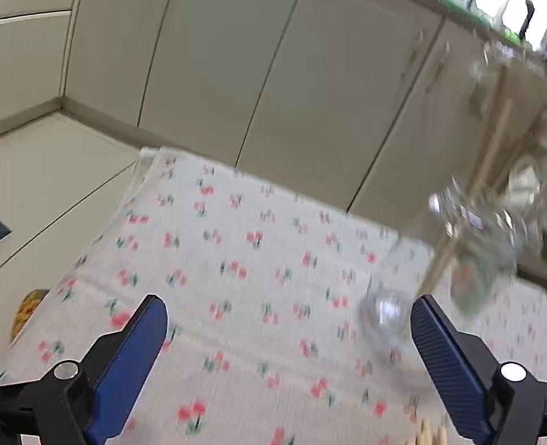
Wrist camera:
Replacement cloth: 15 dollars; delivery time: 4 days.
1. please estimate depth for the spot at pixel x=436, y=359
3.7 inches.
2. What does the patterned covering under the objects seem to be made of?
Fabric or cloth
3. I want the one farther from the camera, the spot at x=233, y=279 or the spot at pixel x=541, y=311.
The spot at pixel x=541, y=311.
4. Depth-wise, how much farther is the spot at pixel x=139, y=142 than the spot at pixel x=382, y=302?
34.9 inches.
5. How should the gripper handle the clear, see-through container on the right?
Grip it gently and keep it upright, since it may be fragile and has something sticking out of it.
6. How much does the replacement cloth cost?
15 dollars
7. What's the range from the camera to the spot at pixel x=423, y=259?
8.4 inches.
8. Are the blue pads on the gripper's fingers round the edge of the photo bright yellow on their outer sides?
No, the pads on the gripper's fingers are dark blue.
